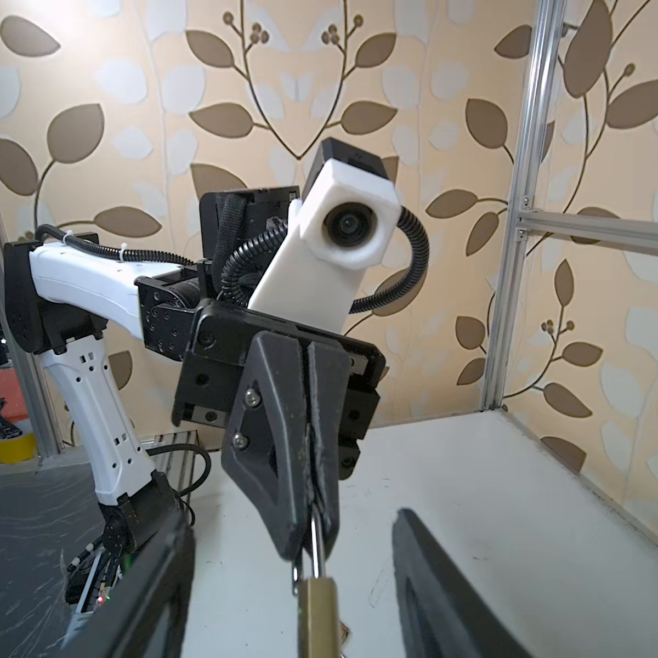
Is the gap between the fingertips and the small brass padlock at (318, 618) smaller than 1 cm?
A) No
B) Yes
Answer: A
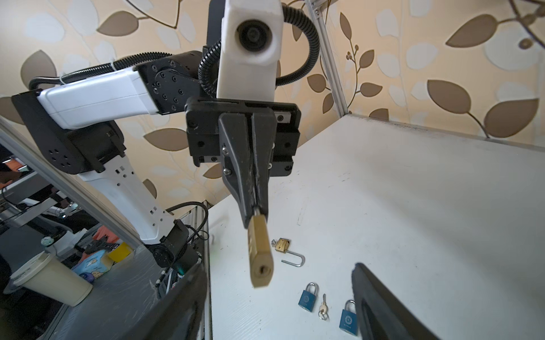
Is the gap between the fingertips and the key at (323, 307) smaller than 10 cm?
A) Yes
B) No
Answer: B
